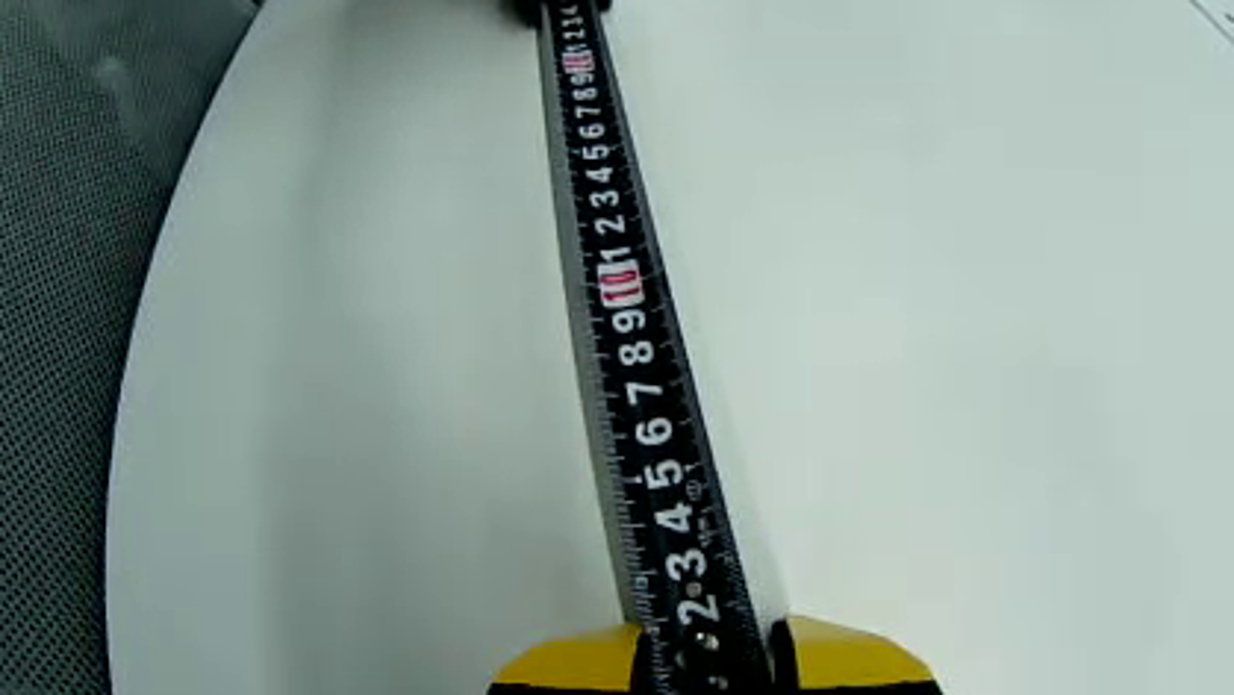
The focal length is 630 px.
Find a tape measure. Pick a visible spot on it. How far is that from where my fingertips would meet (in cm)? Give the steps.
Where the fingertips would meet: at (715, 621), depth ≈ 12.5 cm
Tape measure: at (667, 522), depth ≈ 12.6 cm
Ahead = object depth − fingertip depth = 12.6 − 12.5 = 0.1 cm
Right of the fingertips ≈ -1.0 cm
Down from the fingertips ≈ -2.3 cm
Straight-line distance = √(ahead² + right² + down²) = √(0.1² + (-1.0)² + (-2.3)²) = 2.5 cm
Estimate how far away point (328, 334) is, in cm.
16.8
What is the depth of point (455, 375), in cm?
15.9
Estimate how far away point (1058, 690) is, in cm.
11.3
